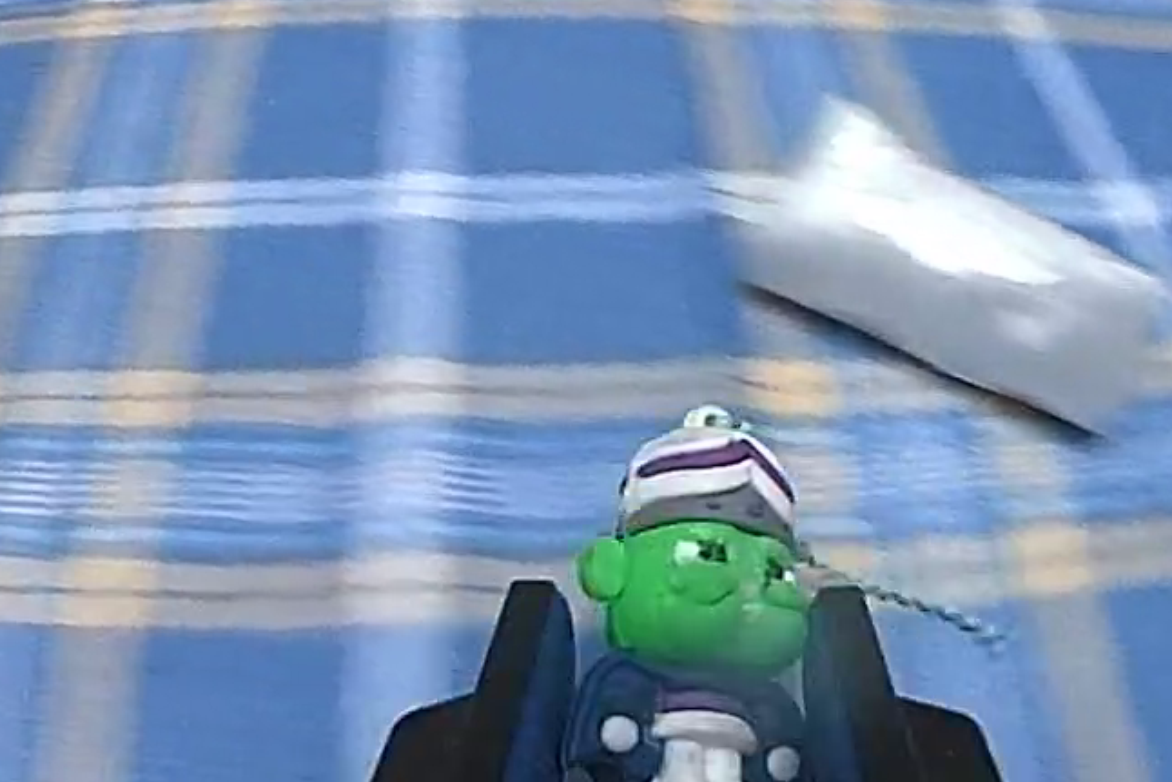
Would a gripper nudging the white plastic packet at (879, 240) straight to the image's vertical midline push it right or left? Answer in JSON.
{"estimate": "left"}
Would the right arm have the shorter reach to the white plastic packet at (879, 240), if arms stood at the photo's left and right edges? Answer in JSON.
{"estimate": "yes"}
